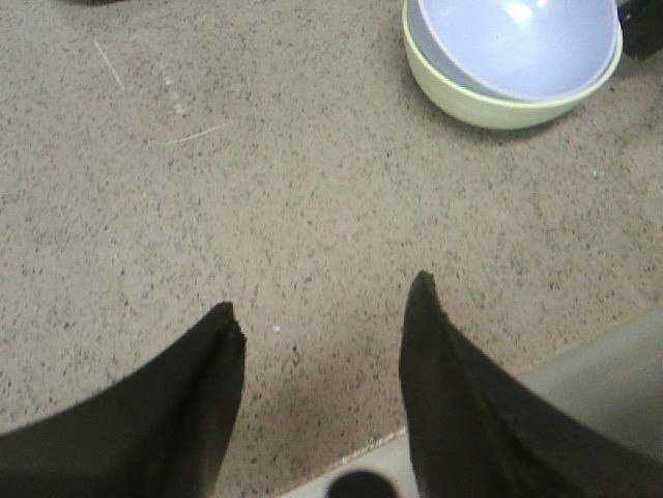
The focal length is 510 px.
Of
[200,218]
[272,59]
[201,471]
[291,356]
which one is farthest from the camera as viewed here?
[272,59]

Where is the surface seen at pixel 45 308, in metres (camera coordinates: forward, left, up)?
(0.289, 0.162, -0.047)

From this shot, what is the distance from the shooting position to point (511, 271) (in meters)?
0.302

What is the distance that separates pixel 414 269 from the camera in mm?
302

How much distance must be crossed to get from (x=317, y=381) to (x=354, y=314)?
0.137ft

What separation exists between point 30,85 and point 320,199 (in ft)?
0.728

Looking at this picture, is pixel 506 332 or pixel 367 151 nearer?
pixel 506 332

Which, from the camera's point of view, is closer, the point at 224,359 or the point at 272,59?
the point at 224,359

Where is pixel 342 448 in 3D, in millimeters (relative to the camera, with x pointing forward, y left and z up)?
(259, -5, -113)

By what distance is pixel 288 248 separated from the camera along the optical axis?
30.6 cm

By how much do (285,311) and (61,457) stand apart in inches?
9.02

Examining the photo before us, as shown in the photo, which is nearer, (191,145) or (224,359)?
(224,359)

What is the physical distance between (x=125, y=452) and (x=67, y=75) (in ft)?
1.197

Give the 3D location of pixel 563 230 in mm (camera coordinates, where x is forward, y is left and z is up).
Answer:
(314, -142, -3)

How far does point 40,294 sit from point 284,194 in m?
0.151

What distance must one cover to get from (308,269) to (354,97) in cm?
13.3

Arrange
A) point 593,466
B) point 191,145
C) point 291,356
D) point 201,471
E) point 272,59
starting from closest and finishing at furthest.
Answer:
point 593,466, point 201,471, point 291,356, point 191,145, point 272,59

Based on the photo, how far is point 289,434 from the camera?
0.262m

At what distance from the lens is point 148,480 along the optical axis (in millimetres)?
68

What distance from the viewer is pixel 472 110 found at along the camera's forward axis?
0.992 feet

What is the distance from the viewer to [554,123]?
34.9cm

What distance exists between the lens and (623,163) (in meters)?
0.336

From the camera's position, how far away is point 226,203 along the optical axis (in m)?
0.319
